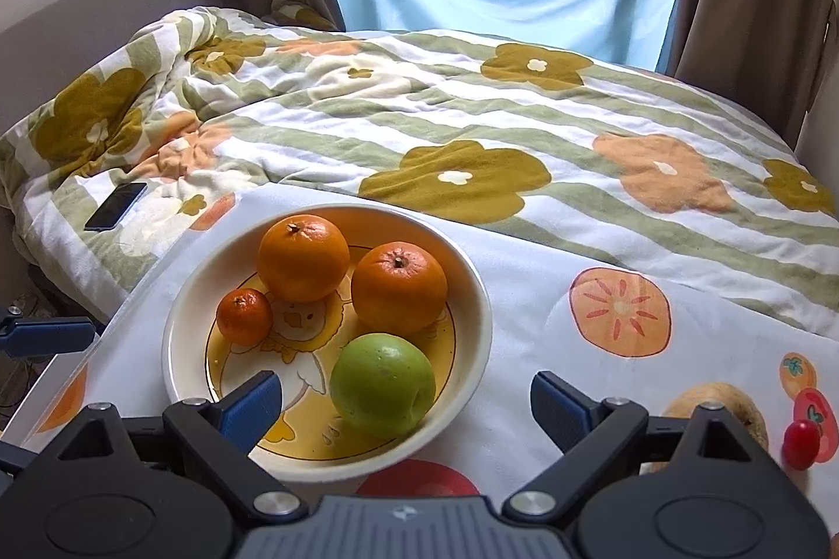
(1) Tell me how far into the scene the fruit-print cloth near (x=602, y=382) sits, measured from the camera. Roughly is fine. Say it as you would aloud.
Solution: twenty-five centimetres
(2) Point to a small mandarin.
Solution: (x=244, y=316)
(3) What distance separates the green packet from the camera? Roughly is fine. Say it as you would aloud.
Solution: no green packet visible
